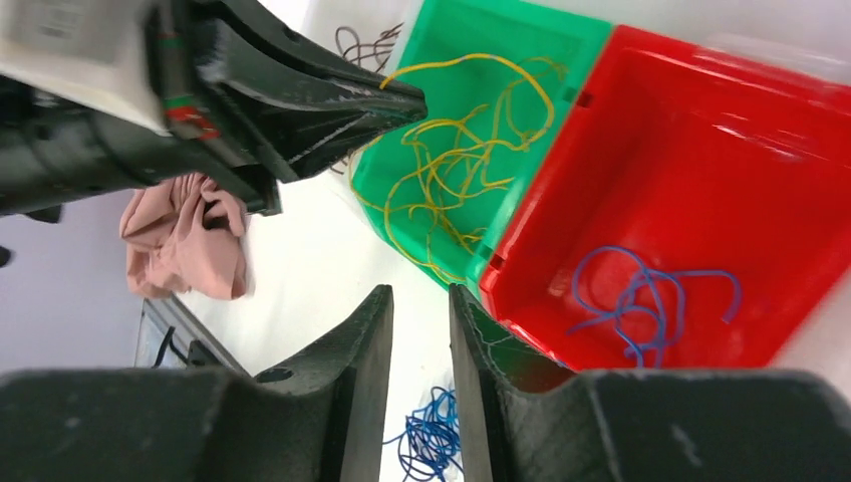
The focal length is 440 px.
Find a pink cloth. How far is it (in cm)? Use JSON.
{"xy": [182, 220], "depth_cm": 53.9}
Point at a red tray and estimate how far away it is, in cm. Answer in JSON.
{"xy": [695, 171], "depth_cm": 23.4}
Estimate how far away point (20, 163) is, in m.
0.169
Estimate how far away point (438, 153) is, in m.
0.323
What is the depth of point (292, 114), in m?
0.199
